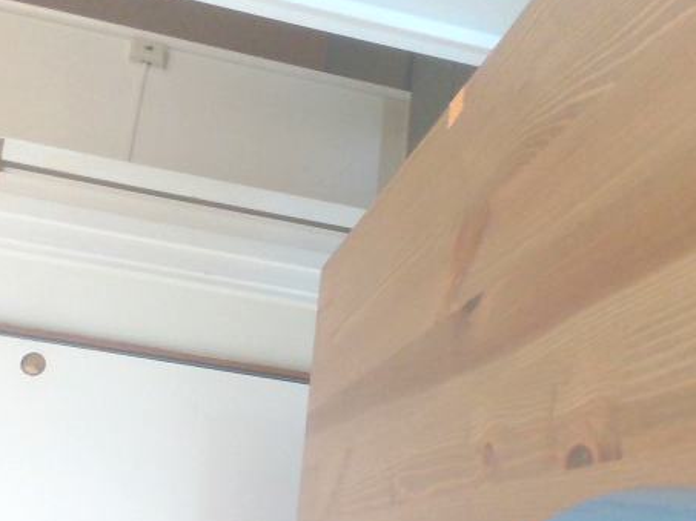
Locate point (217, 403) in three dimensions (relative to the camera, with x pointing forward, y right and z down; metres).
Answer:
(2.381, -0.338, 0.371)

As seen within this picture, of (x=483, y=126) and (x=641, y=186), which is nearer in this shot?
(x=641, y=186)

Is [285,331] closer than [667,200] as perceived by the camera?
No

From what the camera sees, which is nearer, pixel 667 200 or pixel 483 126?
pixel 667 200

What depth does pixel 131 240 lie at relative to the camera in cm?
176.0

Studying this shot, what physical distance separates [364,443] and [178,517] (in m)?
1.804

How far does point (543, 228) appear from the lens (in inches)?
15.40

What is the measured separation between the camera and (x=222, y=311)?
2482mm

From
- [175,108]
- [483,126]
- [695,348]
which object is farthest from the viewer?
[175,108]

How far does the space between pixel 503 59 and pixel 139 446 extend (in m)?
1.997

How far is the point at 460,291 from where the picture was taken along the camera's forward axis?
0.472 m

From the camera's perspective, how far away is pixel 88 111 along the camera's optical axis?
3.066 meters

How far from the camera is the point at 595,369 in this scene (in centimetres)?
32.9

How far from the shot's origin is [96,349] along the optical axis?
2.341 metres

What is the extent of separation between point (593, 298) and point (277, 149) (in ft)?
9.585

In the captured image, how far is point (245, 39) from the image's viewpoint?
11.077 feet

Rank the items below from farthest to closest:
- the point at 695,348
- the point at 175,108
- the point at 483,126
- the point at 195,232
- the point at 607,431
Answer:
the point at 175,108, the point at 195,232, the point at 483,126, the point at 607,431, the point at 695,348

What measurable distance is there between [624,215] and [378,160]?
300.3cm

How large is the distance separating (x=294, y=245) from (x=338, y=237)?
10.6cm

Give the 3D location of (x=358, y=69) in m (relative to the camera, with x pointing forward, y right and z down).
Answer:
(3.483, 0.038, -0.702)

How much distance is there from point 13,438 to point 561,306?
2100mm

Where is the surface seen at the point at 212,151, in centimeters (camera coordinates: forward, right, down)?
(314.3, -45.6, -36.8)

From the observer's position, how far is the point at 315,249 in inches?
74.39
